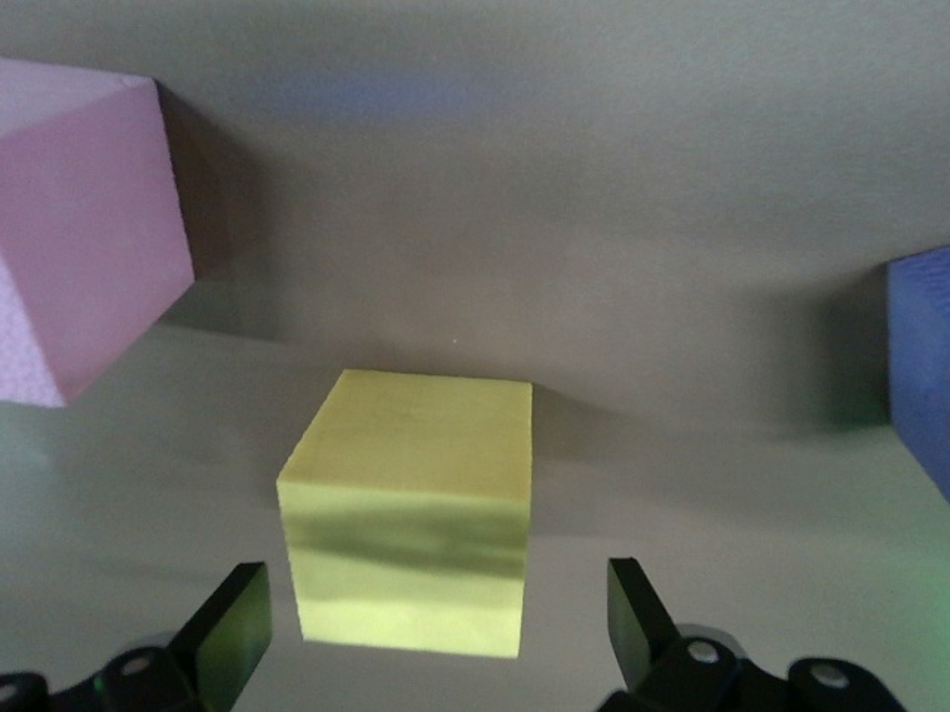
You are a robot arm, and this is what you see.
- required jaw opening for the yellow block @ (408,512): 0.062 m
